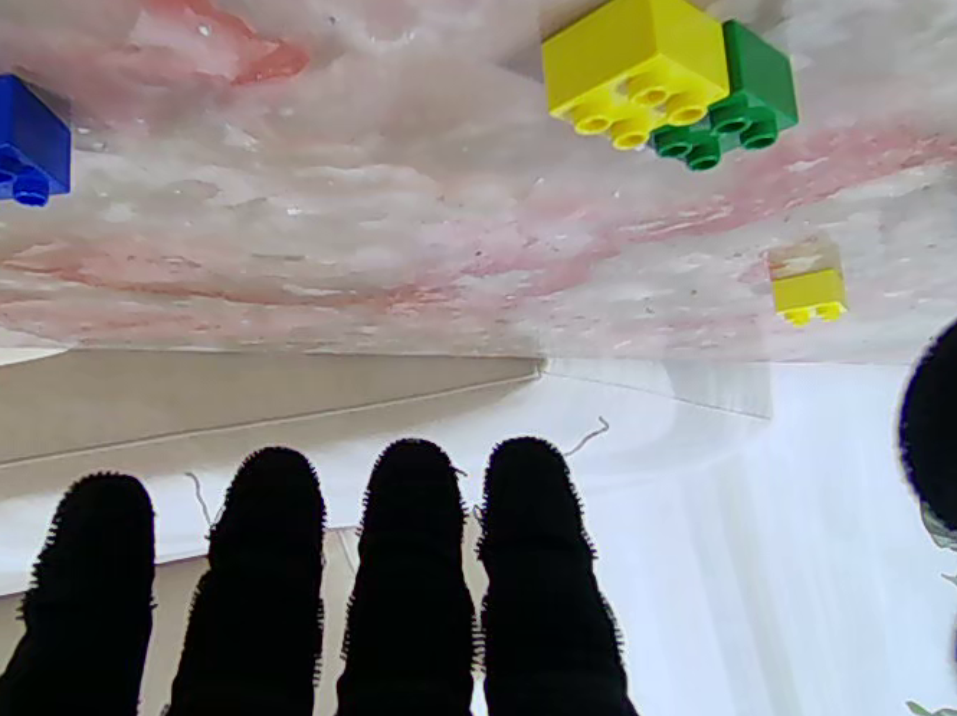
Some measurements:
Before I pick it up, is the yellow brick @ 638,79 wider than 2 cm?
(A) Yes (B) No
(A) Yes
